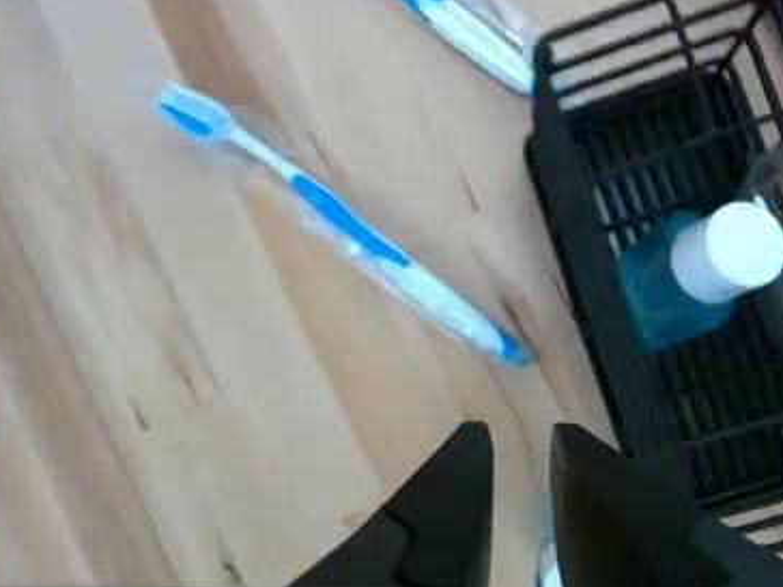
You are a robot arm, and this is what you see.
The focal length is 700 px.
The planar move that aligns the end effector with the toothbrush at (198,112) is 11.4 cm left and 3.9 cm up.
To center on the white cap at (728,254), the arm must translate right.
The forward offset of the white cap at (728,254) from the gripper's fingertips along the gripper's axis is 7.4 cm.
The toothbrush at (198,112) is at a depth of 27.9 cm.
